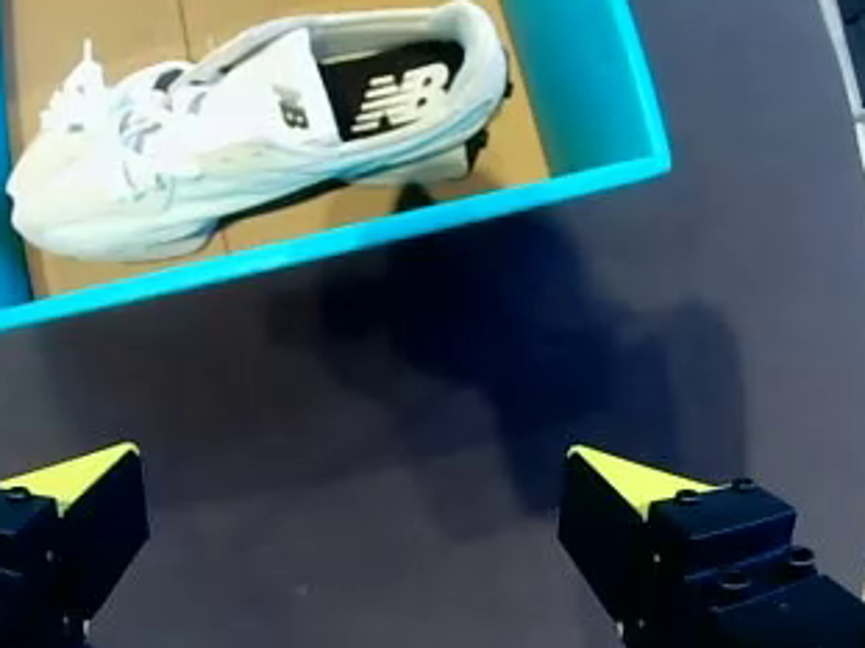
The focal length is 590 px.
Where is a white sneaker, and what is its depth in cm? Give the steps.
Pixel: (134, 171)
Edges: (240, 35), (271, 205)
Apparent size = sqrt((271 - 240)^2 + (205 - 35)^2) = 173 px
Actual size: about 8.3 cm
Distance from the camera = focal length * actual size / apparent size = 590 * 8.3 / 173 = 28.3 cm
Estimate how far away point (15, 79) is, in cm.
35.7
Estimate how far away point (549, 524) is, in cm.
36.3
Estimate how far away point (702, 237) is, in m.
0.363
